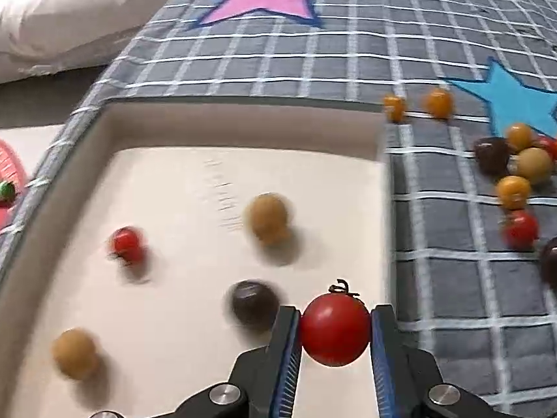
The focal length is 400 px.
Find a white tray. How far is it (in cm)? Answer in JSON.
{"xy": [241, 134], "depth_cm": 27.3}
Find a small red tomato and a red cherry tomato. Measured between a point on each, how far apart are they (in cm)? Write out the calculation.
Small red tomato: at (127, 243), depth ≈ 20.0 cm
Red cherry tomato: at (336, 330), depth ≈ 11.1 cm
Difference in the image plane ≈ 11.6 cm
Depth difference = 20.0 - 11.1 = 8.9 cm
Total distance = √(difference in the image plane² + depth difference²) = √(11.6² + 8.9²) = 14.6 cm
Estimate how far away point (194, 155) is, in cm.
26.6
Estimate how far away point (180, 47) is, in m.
0.367
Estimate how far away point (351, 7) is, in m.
0.427
